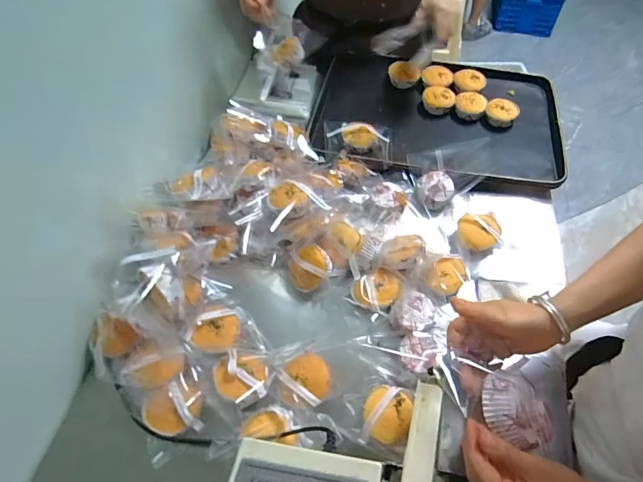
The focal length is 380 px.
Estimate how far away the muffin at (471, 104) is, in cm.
93.8
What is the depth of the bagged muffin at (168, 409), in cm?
56.1
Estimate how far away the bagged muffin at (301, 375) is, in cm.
60.2
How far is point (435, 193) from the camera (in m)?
0.78
